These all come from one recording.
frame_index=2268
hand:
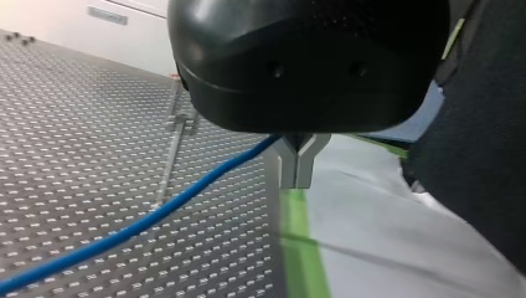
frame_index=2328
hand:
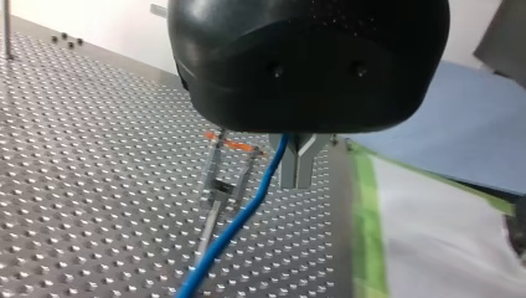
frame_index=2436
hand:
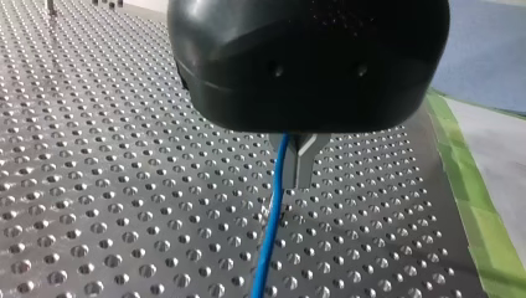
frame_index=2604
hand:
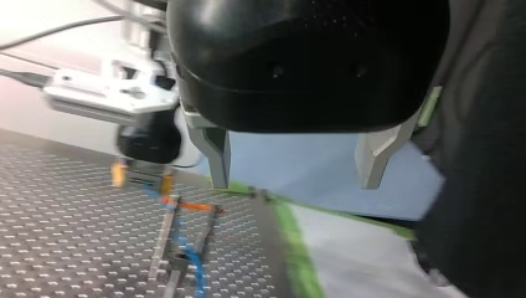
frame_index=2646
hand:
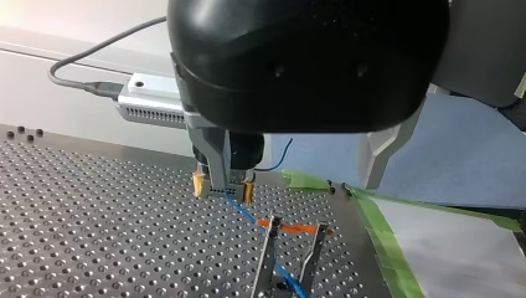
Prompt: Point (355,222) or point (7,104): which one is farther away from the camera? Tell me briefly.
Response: Point (7,104) is the more distant one.

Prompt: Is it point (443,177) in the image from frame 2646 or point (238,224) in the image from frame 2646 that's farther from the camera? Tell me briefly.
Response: Point (443,177) in the image from frame 2646 is further.

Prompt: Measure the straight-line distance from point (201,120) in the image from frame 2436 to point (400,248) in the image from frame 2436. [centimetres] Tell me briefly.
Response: Around 21.6 cm, point to point.

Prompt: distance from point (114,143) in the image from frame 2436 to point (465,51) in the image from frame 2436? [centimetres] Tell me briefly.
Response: My estimate is 68.7 cm.

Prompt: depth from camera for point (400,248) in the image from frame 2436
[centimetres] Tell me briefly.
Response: Roughly 27.5 cm.

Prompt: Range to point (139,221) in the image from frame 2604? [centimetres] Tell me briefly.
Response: Approximately 50.6 cm.

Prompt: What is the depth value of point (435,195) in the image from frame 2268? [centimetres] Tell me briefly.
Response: Depth: 78.3 cm.

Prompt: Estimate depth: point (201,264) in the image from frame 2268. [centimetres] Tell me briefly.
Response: Depth: 39.2 cm.

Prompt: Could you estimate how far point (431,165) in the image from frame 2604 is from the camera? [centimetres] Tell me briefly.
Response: 108.0 cm from the camera.

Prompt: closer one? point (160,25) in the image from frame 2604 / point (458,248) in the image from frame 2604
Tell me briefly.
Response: Point (160,25) in the image from frame 2604.

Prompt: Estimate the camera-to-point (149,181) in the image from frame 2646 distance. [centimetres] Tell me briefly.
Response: Roughly 55.2 cm.

